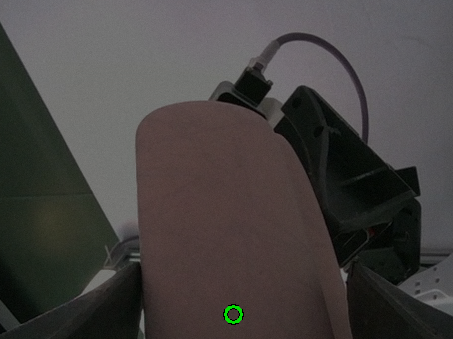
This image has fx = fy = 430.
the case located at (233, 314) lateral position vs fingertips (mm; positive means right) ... -4
